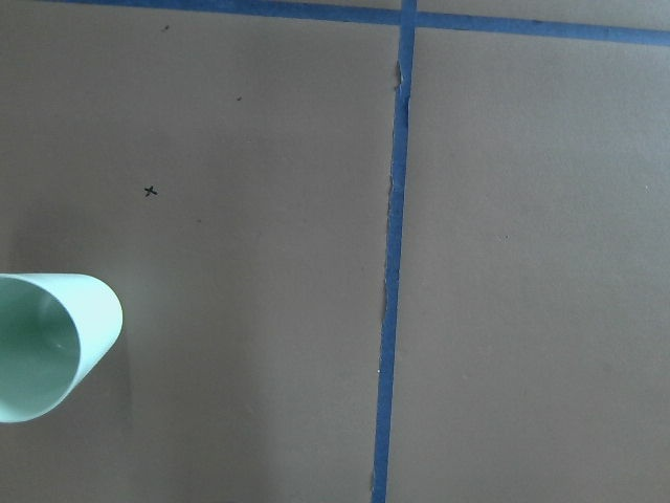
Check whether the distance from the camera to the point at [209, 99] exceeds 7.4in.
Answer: Yep
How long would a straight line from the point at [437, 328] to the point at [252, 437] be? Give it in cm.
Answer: Just about 14.9cm.
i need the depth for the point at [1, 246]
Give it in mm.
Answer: It's about 318mm away.
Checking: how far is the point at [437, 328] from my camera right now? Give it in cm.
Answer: About 34.0cm.
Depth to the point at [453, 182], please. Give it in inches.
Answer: 13.1in.
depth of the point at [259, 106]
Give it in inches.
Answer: About 12.7in.
